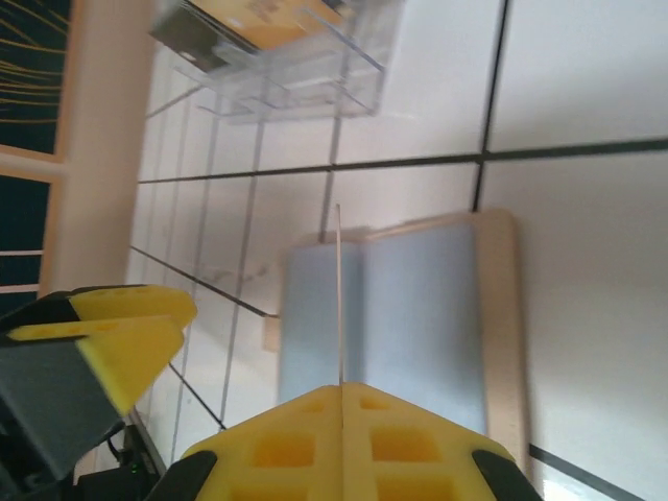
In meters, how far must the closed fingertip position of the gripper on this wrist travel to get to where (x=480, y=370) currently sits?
0.074

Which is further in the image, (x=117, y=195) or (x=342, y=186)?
(x=117, y=195)

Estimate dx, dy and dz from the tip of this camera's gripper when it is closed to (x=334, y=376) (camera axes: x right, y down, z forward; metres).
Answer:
(-0.002, 0.025, 0.108)

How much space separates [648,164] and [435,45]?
0.346 ft

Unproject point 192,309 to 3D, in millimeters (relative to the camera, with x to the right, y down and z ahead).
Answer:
(-77, 30, 224)

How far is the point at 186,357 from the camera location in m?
0.402

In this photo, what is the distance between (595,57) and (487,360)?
106 mm

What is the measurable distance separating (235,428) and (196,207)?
37.3 centimetres

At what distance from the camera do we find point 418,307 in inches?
6.64

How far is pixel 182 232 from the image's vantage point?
1.466 feet

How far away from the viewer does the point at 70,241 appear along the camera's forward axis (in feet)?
2.071

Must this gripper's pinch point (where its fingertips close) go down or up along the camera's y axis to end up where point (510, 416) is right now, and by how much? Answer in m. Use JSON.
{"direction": "down", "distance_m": 0.021}

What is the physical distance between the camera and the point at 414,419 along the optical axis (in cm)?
7.3

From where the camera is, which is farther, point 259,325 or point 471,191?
point 259,325

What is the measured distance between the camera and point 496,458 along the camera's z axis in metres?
0.060

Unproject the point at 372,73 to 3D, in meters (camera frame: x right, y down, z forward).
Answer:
(0.020, -0.096, 0.218)

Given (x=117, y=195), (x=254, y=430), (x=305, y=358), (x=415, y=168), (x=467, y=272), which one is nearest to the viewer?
(x=254, y=430)

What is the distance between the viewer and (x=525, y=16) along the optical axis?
15.1 centimetres

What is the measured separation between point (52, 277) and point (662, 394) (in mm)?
731

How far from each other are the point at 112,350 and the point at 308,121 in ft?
0.573

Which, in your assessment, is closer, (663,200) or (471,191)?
(663,200)

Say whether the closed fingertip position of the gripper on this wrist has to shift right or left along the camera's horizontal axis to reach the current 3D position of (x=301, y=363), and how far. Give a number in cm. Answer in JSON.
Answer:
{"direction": "left", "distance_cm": 2.0}

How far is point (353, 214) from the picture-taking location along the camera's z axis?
0.220 metres

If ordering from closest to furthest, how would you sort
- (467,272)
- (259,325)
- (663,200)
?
(663,200)
(467,272)
(259,325)

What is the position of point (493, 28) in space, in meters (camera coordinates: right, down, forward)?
(0.063, -0.090, 0.162)

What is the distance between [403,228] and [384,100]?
0.068 meters

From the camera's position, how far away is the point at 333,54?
24.7 cm
